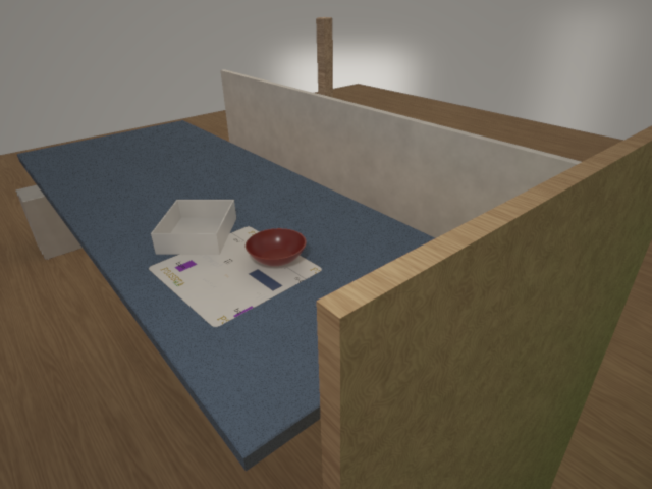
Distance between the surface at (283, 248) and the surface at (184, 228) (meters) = 0.25
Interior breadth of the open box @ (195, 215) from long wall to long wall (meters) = 0.13
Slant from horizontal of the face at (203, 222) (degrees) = 1
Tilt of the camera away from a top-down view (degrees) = 59
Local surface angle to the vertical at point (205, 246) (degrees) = 0
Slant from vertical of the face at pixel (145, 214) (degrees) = 90
